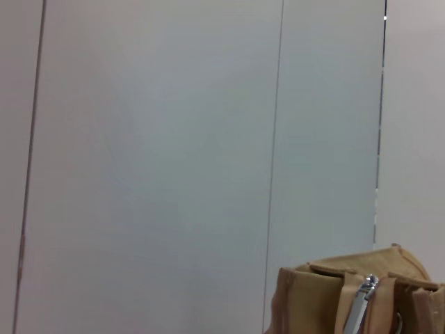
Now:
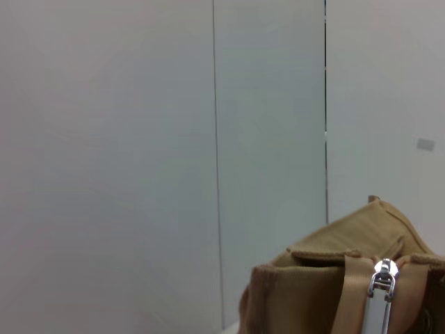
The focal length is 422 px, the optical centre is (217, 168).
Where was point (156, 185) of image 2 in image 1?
[216, 219]
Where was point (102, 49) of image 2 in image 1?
[184, 105]
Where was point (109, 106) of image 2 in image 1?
[185, 150]
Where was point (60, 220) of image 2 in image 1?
[138, 238]
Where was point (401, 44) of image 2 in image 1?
out of view
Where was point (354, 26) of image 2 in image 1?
[408, 93]
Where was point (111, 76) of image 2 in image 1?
[189, 127]
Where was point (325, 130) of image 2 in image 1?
[376, 186]
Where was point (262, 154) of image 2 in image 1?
[312, 202]
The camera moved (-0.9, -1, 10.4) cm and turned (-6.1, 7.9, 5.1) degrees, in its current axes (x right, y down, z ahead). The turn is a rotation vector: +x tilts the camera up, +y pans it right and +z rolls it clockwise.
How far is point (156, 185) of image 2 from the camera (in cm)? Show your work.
Match in image 1: (216, 219)
Lens distortion: small
Without the rotation = (216, 219) rotated by (6.1, -7.9, -5.1) degrees = (160, 177)
Disparity in y = 177 - 185 = -8 px, too small to triangulate
Depth by eye ~ 58.9 cm
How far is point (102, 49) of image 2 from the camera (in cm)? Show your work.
Match in image 1: (184, 105)
Lens distortion: small
Without the rotation = (184, 105) rotated by (6.1, -7.9, -5.1) degrees = (115, 62)
Disparity in x = 115 - 102 = 13 px
Pixels from centre = 115 - 217 = -102 px
Depth = (focal length * move right - pixels from centre * move ahead) / disparity = (422 * (-0.9) - (-102) * 10.4) / 13 = (-379.8 - (-1060.8)) / 13 = 681 / 13 = 52.4 cm
